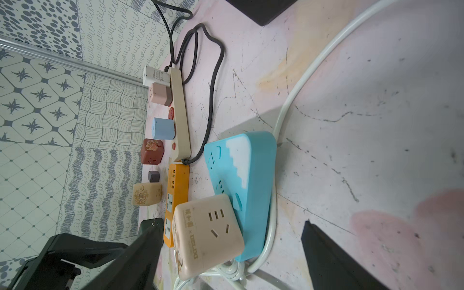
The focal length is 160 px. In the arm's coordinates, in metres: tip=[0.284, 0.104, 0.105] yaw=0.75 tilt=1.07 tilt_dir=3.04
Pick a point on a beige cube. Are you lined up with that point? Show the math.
Beige cube: at (148, 190)
Where the gripper would land if lowered straight down: (308, 217)
Offset right in the picture ≈ -0.428 m
Offset up in the picture ≈ 0.017 m
Picture right, in the arm's axes = (cos(yaw), sin(yaw)) = (cos(0.75), sin(0.75)) = (0.732, 0.682)
Picture up, in the arm's axes = (-sin(yaw), cos(yaw)) = (-0.682, 0.732)
Move = offset right × picture right + offset up × picture up = -0.428 × (0.732, 0.682) + 0.017 × (-0.682, 0.732) = (-0.325, -0.279) m
Goal = tip + move = (0.284, 0.104) + (-0.325, -0.279) = (-0.041, -0.175) m
Distance to move = √((-0.325)² + (-0.279)²) = 0.428 m
Lined up (within 0.02 m)? 0.428 ≥ 0.02, so no
